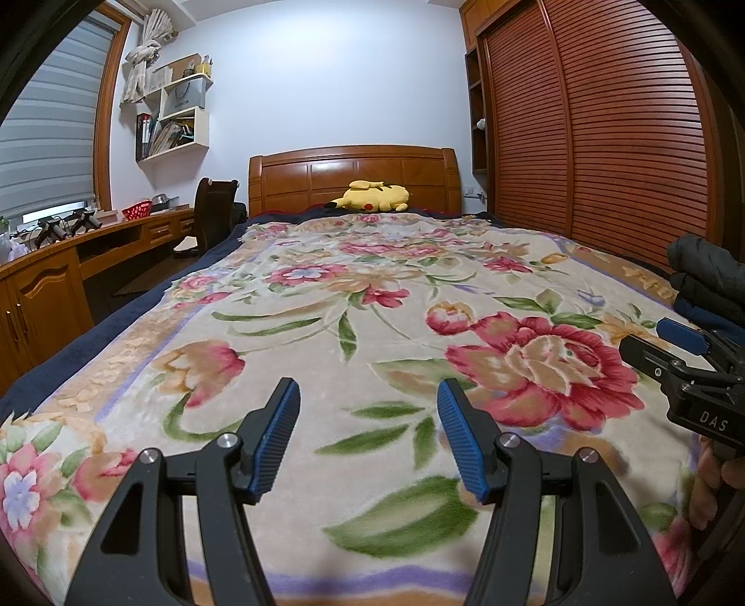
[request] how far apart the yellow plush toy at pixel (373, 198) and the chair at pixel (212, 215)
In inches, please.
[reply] 35.5 inches
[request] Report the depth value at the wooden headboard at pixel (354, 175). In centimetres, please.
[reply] 174.5 centimetres
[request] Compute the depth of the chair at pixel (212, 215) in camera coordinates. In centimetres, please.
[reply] 116.9 centimetres
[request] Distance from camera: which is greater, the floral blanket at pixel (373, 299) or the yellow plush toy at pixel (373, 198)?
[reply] the yellow plush toy
